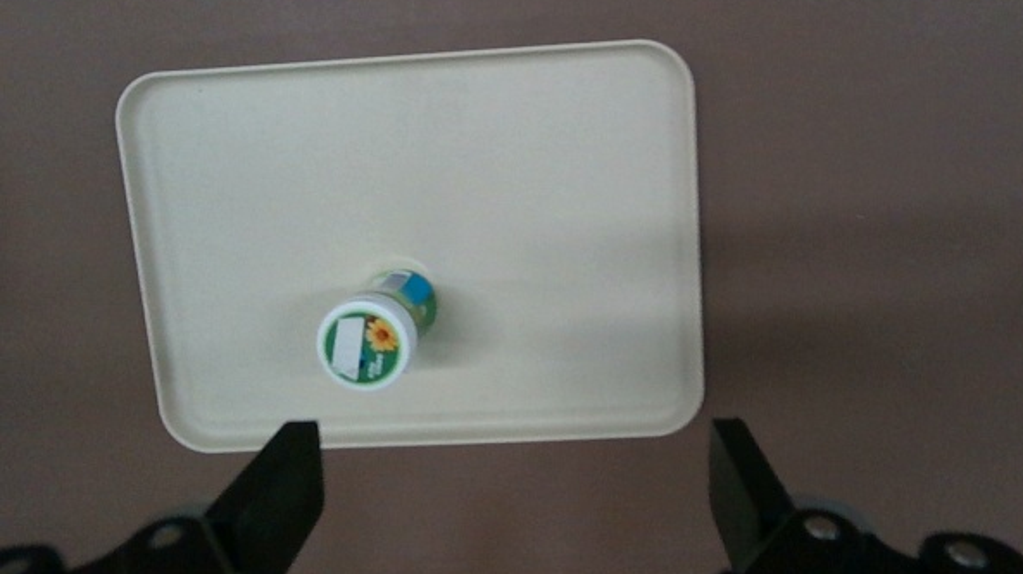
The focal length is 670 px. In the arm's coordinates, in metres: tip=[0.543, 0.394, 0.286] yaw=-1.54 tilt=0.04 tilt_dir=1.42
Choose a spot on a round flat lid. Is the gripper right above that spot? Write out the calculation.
Round flat lid: pixel (364, 343)
Spot straight below the gripper: (565, 222)
Error right in the image ≈ -0.112 m
Error up in the image ≈ -0.056 m
Image right, in the arm's axes = (cos(yaw), sin(yaw)) = (cos(-1.54), sin(-1.54)) = (0.031, -1.000)
Image up, in the arm's axes = (-sin(yaw), cos(yaw)) = (1.000, 0.031)
Move = error right · image right + error up · image up = -0.112 · (0.031, -1.000) + (-0.056) · (1.000, 0.031) = (-0.059, 0.110) m
Goal = tip + move = (0.543, 0.394) + (-0.059, 0.110) = (0.484, 0.504) m
Distance to move = √((-0.059)² + 0.110²) = 0.125 m
Lined up (within 0.02 m)? 0.125 ≥ 0.02, so no
